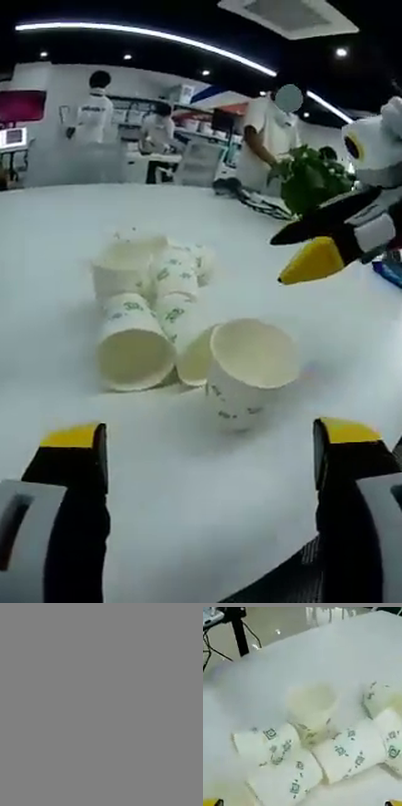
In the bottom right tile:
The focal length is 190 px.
**Question:** Give me the depth of the cups at (x=325, y=744).
(1) 243.5cm (2) 112.3cm (3) 51.8cm (4) 23.9cm
**Answer:** 4

**Question:** Give me the depth of pixel (x=389, y=749).
(1) 23.3cm (2) 58.7cm (3) 36.9cm (4) 93.2cm
**Answer:** 1

**Question:** Give me the depth of pixel (x=266, y=618).
(1) 343.6cm (2) 240.2cm
**Answer:** 1

**Question:** Give me the depth of pixel (x=343, y=766).
(1) 11.4cm (2) 22.4cm (3) 44.1cm (4) 5.8cm
**Answer:** 2

**Question:** Give me the depth of pixel (x=229, y=711).
(1) 38.1cm (2) 26.7cm
**Answer:** 1

**Question:** Give me the depth of pixel (x=298, y=624).
(1) 210.3cm (2) 300.3cm (3) 147.2cm
**Answer:** 2

